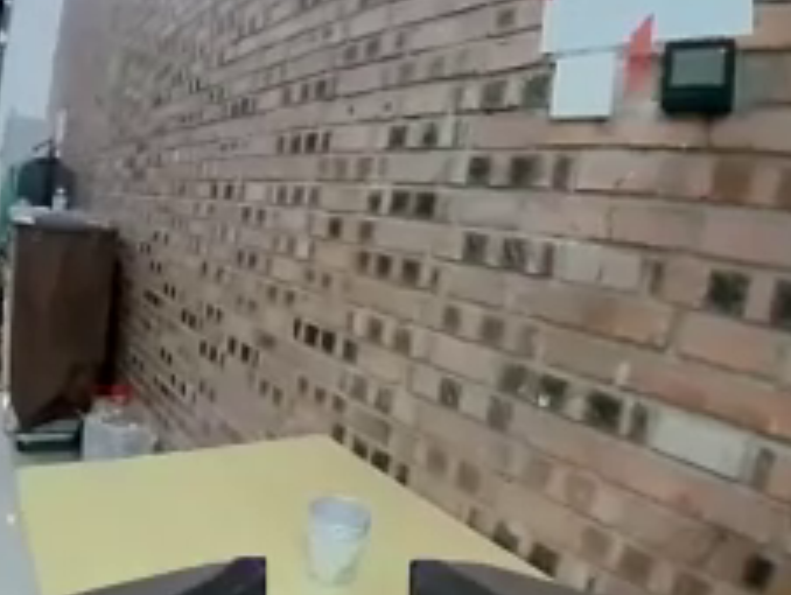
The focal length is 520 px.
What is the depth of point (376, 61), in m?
0.991
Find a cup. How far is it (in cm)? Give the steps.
Pixel: (334, 540)
Edges: (337, 498), (337, 586)
Span in the image = 586 − 498 = 88 px
Real span ≈ 10.7 cm
Distance = focal length × real span / span in the image = 520 × 10.7 / 88 = 63.2 cm
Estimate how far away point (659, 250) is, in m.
0.581
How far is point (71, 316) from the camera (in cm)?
207.5
